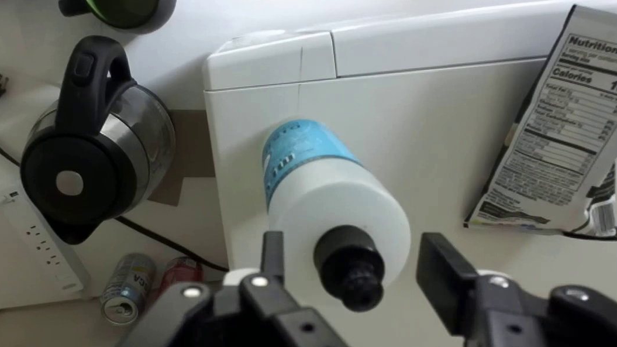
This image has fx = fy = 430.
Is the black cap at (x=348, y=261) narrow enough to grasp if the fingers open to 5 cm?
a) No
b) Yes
b
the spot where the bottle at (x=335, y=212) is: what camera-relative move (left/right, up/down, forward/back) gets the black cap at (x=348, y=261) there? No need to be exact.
left: 0 cm, up: 2 cm, forward: 2 cm
